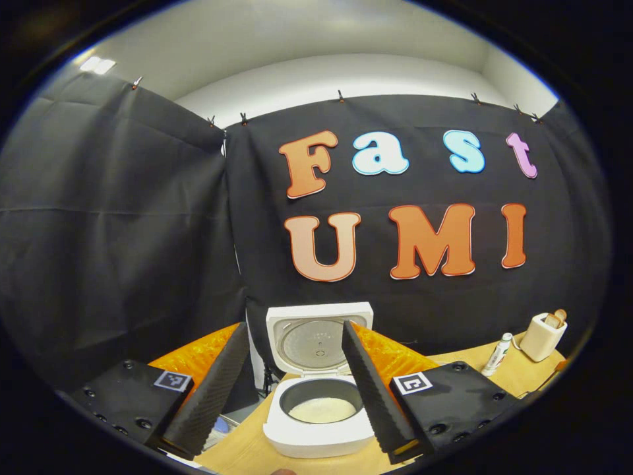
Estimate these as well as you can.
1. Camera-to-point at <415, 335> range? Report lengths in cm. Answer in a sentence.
It's about 74.1 cm away.
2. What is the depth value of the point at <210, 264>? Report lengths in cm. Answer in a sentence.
That's 80.6 cm.
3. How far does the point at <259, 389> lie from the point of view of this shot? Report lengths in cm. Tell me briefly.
Roughly 104.6 cm.
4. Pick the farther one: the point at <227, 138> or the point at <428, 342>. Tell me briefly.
The point at <227, 138>, by depth.
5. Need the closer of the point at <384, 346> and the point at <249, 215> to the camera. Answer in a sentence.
I'd say the point at <384, 346>.
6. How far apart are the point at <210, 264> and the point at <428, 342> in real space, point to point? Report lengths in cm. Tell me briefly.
Around 103.3 cm.
